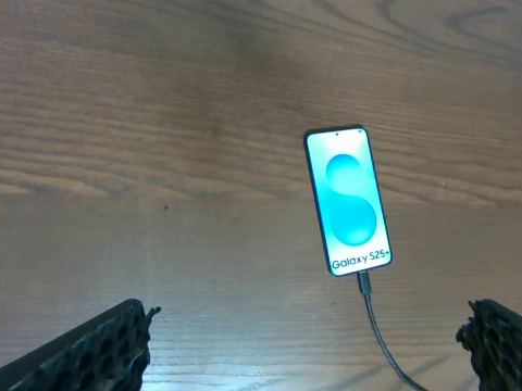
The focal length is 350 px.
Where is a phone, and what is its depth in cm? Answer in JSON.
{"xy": [338, 146], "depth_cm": 39.1}
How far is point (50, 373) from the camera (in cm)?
6.3
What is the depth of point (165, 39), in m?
0.357
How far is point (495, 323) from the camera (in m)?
0.082
